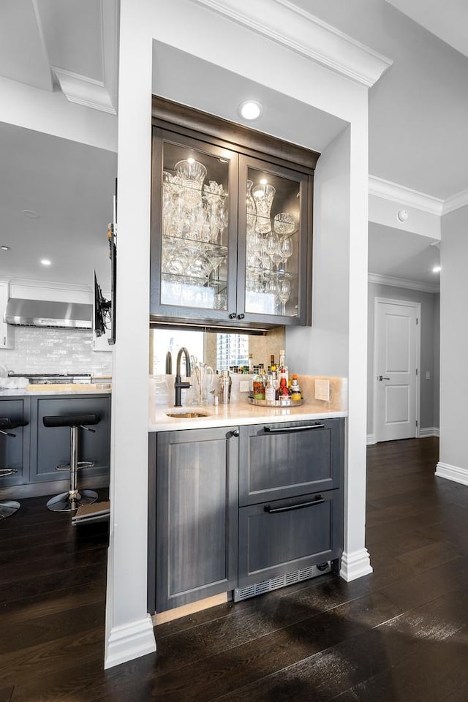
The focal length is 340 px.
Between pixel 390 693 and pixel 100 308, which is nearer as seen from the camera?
pixel 390 693

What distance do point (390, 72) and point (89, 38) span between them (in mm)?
1713

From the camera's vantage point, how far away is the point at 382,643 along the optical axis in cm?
141

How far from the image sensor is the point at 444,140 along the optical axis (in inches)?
105

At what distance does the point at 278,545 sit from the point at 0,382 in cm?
337

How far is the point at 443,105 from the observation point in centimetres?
229

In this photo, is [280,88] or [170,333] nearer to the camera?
[280,88]

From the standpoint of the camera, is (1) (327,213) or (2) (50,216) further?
(2) (50,216)

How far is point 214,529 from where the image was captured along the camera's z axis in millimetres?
1568

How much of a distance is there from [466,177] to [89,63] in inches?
129

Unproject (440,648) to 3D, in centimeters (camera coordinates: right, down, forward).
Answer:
(85, 122, 139)

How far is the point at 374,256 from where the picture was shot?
4.19 metres

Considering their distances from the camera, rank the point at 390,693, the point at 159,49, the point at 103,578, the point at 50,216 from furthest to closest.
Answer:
the point at 50,216 → the point at 103,578 → the point at 159,49 → the point at 390,693

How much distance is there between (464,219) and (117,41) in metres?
3.45

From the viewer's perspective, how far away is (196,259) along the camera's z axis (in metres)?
1.98

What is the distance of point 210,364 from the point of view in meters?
2.37

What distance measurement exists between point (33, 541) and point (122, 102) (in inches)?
102

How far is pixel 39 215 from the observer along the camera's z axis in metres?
3.42

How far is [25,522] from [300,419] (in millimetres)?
2212

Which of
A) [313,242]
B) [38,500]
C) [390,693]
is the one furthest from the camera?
[38,500]

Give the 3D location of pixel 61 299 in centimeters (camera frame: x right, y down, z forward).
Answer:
(-325, -97, 637)

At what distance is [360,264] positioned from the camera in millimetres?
1941

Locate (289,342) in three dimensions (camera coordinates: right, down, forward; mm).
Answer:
(398, -61, 2436)
